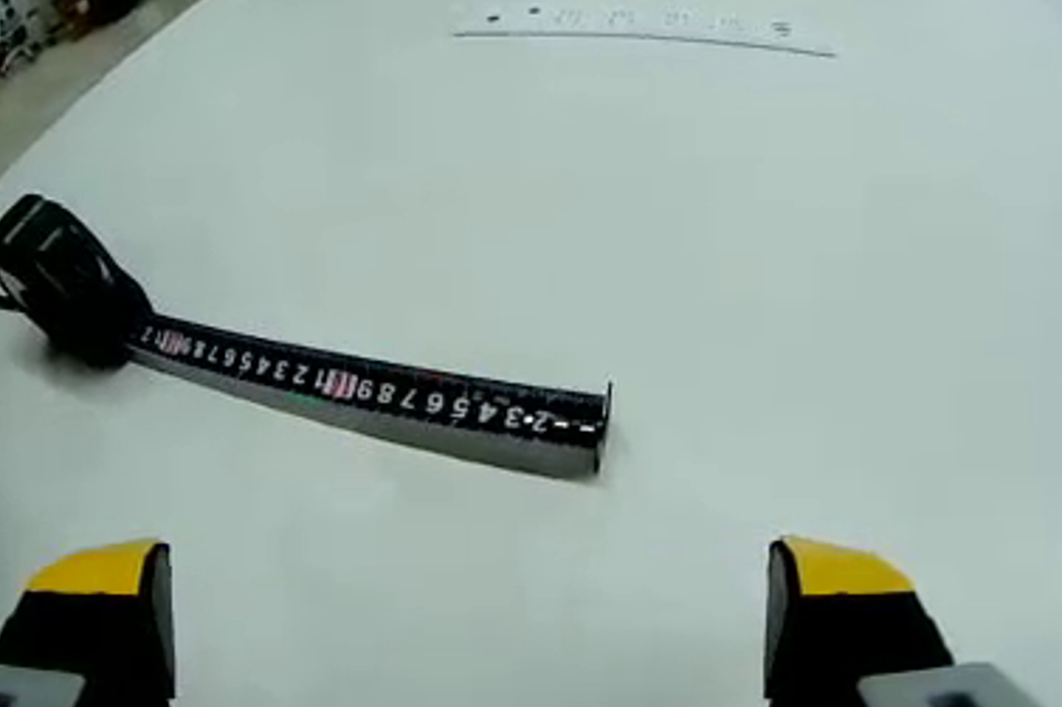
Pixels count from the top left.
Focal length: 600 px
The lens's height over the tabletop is 7.8 in.
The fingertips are 2.6 in off the tabletop.
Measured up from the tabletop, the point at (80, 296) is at 1.8 in.
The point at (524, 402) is 0.6 in above the tabletop.
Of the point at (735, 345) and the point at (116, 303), the point at (735, 345) is lower.
